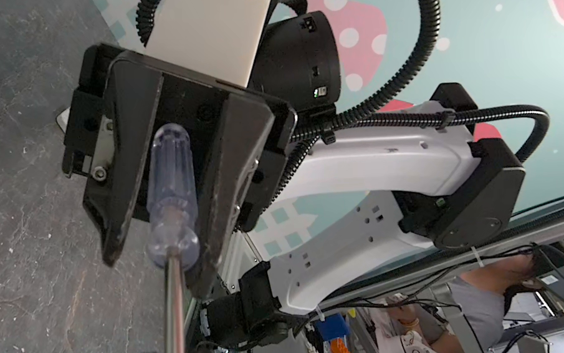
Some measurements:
Query: Which is the more distant of pixel x=264, y=9 and pixel x=300, y=287?
[A] pixel x=264, y=9
[B] pixel x=300, y=287
Result: [B] pixel x=300, y=287
Query: How far away from the viewer does pixel x=417, y=131 sit?
[A] 40.3 centimeters
[B] 24.7 centimeters
[C] 15.2 centimeters
[D] 65.6 centimeters
Result: [A] 40.3 centimeters
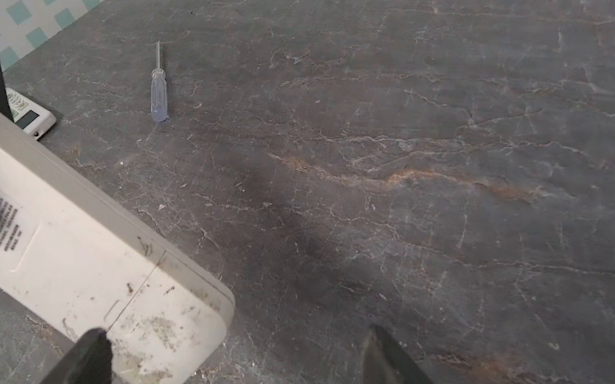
Query: Which is the more distant of pixel x=354, y=157 and pixel x=128, y=299?
[A] pixel x=354, y=157
[B] pixel x=128, y=299
Result: [A] pixel x=354, y=157
Query: How far away from the viewer does pixel x=361, y=208 sit?
[A] 273.1 centimeters
[B] 58.9 centimeters
[C] 126.8 centimeters
[D] 27.4 centimeters
Result: [D] 27.4 centimeters
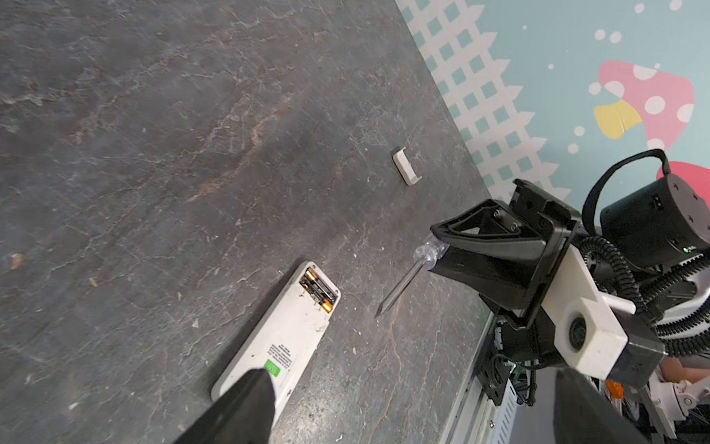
Query: Which is the more distant of pixel x=584, y=34 and pixel x=114, y=272?
[A] pixel x=114, y=272
[B] pixel x=584, y=34
Result: [B] pixel x=584, y=34
Query: How far away from the viewer does pixel x=212, y=316 sit?
[A] 7.1 centimeters
[B] 67.1 centimeters
[C] 31.7 centimeters
[D] 15.0 centimeters
Result: [C] 31.7 centimeters
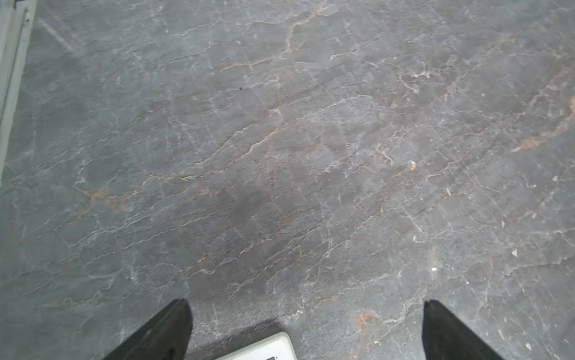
Query: Which is the more distant of pixel x=279, y=142 and pixel x=357, y=260?
[A] pixel x=279, y=142
[B] pixel x=357, y=260
Result: [A] pixel x=279, y=142
Query: How far away from the viewer does pixel x=328, y=297 sit?
[A] 11.1 centimeters
[B] 19.1 centimeters
[C] 6.4 centimeters
Result: [B] 19.1 centimeters
